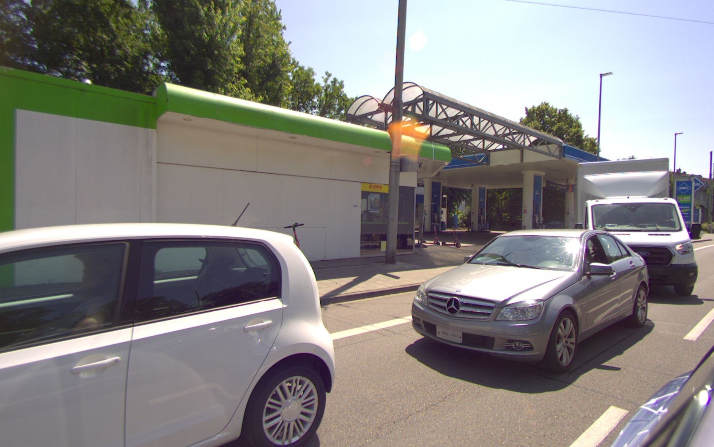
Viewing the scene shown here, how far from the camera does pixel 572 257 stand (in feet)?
17.5

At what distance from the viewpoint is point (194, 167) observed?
8886 millimetres

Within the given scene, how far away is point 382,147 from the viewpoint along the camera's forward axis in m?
11.2

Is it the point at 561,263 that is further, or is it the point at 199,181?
the point at 199,181

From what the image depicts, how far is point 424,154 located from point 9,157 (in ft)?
33.9

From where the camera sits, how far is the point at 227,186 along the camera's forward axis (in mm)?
9412

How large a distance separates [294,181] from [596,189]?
846 cm

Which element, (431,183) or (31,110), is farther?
(431,183)

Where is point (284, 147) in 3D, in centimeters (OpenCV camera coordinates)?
(-202, -202, 1036)

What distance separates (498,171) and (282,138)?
22310 millimetres

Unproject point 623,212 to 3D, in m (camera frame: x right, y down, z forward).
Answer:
(7.50, -0.29, 10.75)

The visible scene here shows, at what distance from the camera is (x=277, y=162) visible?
33.6 ft

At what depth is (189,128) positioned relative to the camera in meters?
8.75

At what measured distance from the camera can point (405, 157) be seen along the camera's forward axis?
458 inches

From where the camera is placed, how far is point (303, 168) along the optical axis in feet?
35.4

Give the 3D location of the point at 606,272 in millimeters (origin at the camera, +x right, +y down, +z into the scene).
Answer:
(2928, 554, 4484)

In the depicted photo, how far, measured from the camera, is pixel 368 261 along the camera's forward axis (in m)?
11.5

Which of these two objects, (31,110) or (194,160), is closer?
(31,110)

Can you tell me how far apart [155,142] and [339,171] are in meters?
5.22

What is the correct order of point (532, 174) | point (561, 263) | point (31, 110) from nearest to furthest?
point (561, 263) → point (31, 110) → point (532, 174)

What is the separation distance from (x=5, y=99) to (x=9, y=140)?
68 centimetres

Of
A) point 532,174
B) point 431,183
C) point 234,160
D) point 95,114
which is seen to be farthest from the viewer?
point 431,183

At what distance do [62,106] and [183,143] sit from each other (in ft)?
7.54
